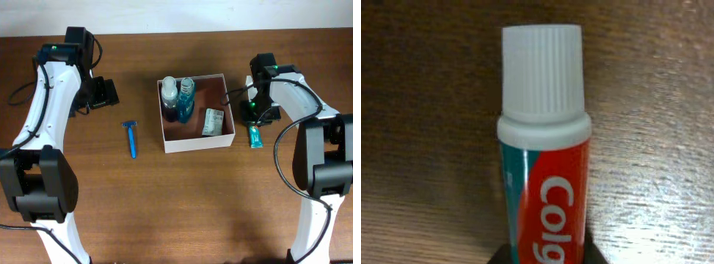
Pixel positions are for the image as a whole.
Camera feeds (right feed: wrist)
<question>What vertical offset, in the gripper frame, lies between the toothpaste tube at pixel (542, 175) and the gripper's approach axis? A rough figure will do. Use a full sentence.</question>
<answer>In the gripper frame, the vertical correction needed to align with the toothpaste tube at pixel (542, 175) is 4cm up.</answer>
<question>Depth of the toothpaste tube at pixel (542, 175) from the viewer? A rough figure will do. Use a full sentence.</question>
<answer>Looking through the camera, the toothpaste tube at pixel (542, 175) is about 6cm away.</answer>
